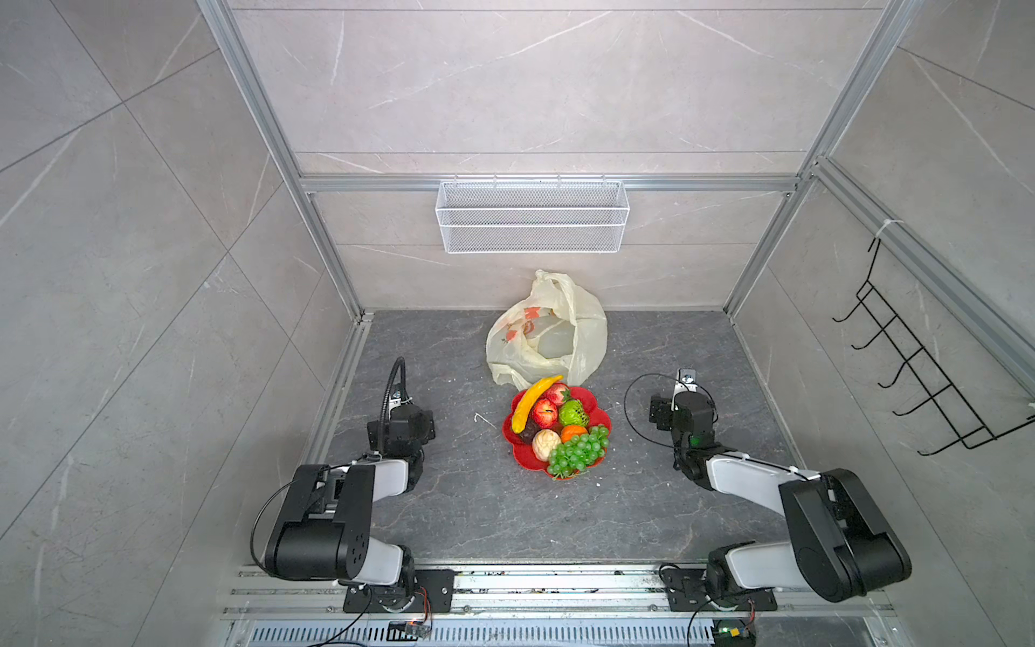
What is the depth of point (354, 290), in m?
1.20
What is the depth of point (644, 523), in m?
0.83
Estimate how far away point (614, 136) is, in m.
0.86
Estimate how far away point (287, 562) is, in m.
0.43
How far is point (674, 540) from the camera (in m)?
0.82
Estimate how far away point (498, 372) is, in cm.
100.6
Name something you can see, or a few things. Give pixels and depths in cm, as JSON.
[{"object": "red fake strawberry", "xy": [559, 393], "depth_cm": 94.6}, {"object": "yellow fake banana", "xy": [521, 415], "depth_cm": 89.2}, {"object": "cream plastic bag orange print", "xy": [558, 330], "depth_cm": 117.2}, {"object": "green fake fruit", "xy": [572, 412], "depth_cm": 92.6}, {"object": "beige fake round fruit", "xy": [543, 442], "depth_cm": 87.5}, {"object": "red flower-shaped plastic bowl", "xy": [560, 429], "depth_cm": 93.6}]
